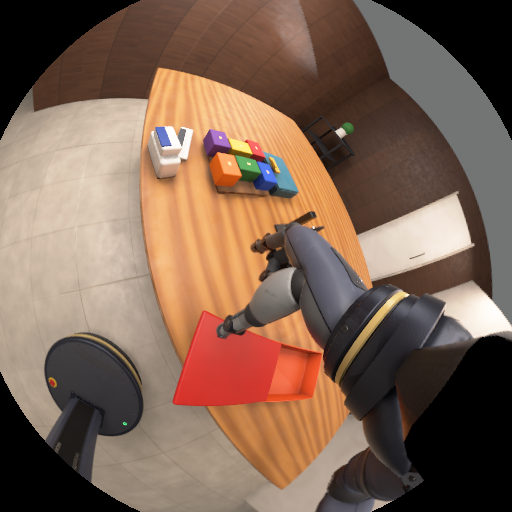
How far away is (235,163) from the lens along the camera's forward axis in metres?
0.40

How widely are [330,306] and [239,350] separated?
0.21m

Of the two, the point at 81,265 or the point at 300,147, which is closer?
the point at 81,265

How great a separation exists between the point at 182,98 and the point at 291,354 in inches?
39.94

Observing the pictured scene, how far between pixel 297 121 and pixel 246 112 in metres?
2.53

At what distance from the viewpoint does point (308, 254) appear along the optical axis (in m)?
0.10

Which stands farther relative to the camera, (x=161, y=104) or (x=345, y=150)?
(x=345, y=150)

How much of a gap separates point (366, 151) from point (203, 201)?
2982mm

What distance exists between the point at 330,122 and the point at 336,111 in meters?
0.29

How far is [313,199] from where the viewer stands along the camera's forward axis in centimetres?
76.9

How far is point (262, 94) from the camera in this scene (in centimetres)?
166.9

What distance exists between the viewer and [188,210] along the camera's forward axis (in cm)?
34.9

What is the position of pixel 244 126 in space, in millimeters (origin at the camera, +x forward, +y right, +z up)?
(624, -53, 600)

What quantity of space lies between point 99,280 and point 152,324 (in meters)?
0.41

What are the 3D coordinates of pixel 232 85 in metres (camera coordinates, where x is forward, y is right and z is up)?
(1.406, -0.310, 2.252)

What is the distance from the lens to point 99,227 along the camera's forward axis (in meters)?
0.73

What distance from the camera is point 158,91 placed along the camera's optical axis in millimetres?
373

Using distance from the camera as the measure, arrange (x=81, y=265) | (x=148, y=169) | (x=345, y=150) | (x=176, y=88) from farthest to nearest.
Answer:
(x=345, y=150) → (x=81, y=265) → (x=176, y=88) → (x=148, y=169)

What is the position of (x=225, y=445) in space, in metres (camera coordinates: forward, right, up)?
(0.688, -0.234, -1.456)

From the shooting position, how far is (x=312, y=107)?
80.57 inches

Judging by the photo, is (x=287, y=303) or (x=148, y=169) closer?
(x=287, y=303)

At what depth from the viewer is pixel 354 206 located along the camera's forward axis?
2.41 meters

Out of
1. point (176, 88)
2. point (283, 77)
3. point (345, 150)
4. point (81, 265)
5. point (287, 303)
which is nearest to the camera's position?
point (287, 303)
